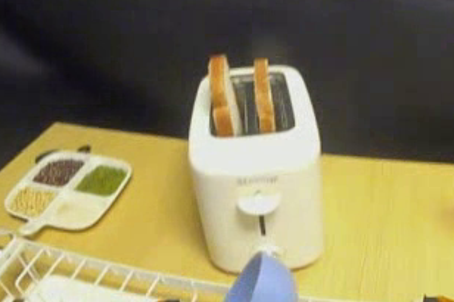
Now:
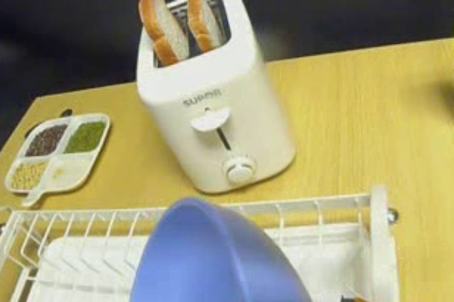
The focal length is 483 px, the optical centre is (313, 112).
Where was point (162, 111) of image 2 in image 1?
[209, 182]
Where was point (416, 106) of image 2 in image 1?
[448, 227]
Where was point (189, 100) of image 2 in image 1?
[242, 180]
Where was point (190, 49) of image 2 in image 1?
[249, 126]
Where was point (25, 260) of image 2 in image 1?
[15, 289]
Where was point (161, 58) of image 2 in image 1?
[218, 127]
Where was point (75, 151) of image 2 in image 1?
[88, 191]
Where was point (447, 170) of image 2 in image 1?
out of view
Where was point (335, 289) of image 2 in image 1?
out of view
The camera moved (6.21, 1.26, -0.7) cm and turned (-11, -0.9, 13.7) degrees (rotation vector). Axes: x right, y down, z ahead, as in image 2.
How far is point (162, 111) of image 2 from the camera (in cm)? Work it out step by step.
Match in image 1: (209, 182)
Lens distortion: too large to triangulate
Depth ≈ 42.8 cm
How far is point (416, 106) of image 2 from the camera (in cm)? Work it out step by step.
Match in image 1: (448, 227)
Lens distortion: too large to triangulate
Depth ≈ 57.8 cm
